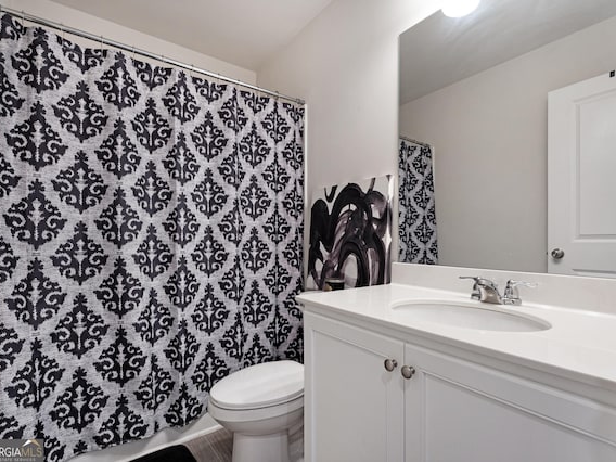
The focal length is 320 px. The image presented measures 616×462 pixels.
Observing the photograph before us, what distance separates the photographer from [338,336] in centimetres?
101

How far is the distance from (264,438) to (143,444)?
0.69m

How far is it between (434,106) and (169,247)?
4.66 ft

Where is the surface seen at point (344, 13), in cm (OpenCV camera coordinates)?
(21, -122, 176)

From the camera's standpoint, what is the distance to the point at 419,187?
144 cm

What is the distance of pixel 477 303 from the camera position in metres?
1.06

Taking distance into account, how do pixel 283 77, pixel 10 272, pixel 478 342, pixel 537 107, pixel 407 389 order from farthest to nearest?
pixel 283 77, pixel 10 272, pixel 537 107, pixel 407 389, pixel 478 342

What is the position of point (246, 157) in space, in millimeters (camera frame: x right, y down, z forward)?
(-352, -424, 1851)

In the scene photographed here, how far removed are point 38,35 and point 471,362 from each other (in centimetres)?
193

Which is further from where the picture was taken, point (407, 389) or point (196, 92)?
point (196, 92)

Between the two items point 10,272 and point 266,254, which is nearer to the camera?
point 10,272

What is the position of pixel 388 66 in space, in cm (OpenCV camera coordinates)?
(39, -79, 151)

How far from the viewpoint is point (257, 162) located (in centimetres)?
189

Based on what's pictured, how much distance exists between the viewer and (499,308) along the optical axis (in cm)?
99

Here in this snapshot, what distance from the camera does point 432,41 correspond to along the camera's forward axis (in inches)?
53.3

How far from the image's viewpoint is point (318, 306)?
43.3 inches

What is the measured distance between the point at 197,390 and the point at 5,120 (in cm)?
146

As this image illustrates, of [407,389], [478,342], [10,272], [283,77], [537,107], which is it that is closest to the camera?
[478,342]

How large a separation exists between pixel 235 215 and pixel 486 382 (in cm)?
145

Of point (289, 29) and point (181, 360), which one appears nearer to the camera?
point (181, 360)

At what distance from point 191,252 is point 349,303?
3.16ft

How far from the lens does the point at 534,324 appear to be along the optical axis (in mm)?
893

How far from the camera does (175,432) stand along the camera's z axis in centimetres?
167
